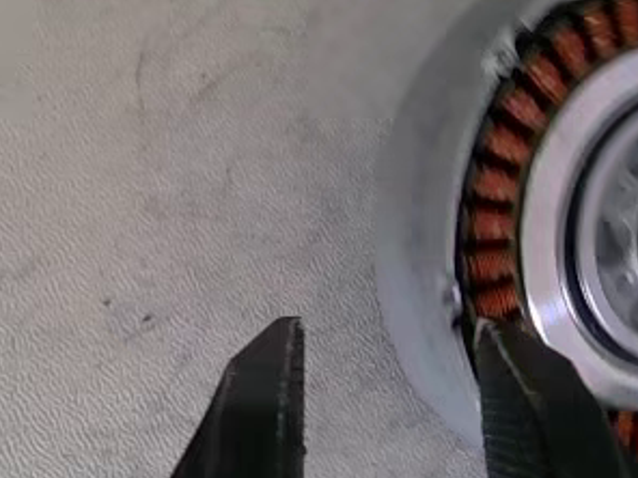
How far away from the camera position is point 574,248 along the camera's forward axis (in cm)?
13.5

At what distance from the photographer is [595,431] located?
75 mm

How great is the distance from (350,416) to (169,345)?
38 mm

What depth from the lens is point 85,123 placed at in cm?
15.4

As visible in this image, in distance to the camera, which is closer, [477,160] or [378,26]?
[477,160]

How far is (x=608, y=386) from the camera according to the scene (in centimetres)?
13.6

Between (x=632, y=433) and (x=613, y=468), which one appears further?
(x=632, y=433)

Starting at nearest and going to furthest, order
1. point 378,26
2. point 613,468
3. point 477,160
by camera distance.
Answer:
point 613,468
point 477,160
point 378,26

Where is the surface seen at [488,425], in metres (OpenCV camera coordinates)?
(0.018, 0.020, 0.094)

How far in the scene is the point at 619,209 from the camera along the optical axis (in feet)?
0.454

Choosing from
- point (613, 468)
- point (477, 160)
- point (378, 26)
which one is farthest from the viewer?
point (378, 26)

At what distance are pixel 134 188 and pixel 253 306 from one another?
0.031 m

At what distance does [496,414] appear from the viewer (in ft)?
0.298

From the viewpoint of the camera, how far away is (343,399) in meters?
0.163

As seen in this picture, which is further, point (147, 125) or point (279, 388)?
point (147, 125)

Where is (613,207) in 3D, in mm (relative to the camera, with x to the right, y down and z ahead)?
(47, -5, 138)

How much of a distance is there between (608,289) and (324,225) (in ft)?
0.176

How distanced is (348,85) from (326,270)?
37 mm

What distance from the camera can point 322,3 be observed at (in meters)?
0.167

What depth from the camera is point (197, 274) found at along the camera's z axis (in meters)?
0.156

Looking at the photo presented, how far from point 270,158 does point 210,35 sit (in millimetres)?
26

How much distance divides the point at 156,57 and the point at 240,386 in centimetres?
9.4

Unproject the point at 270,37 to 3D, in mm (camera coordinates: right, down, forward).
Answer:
(-9, -39, 165)
